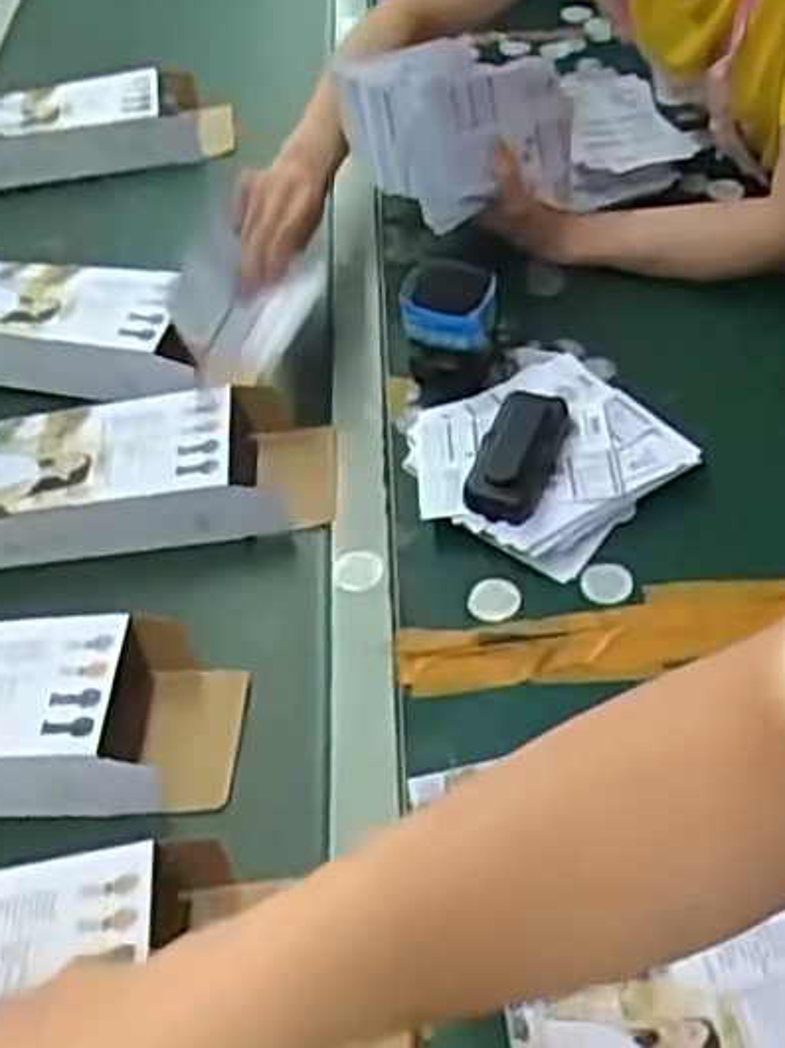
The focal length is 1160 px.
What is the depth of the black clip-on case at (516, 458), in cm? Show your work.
Endpoints: (543, 395), (492, 522)
Real size ≈ 9.7 cm
Size in pixels = sqrt((543 - 492)^2 + (522 - 395)^2) = 137 px
Distance = focal length * real size / size in pixels = 1160 * 9.7 / 137 = 82.1 cm
